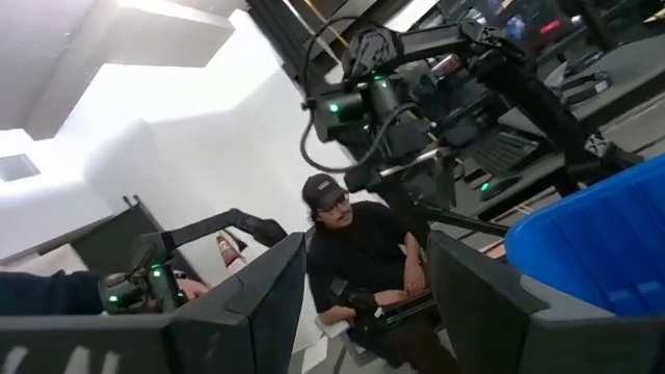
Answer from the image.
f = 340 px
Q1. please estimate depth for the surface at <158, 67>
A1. 3.13 metres

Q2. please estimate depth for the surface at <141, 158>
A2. 2.86 metres

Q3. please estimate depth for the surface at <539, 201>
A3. 0.92 metres

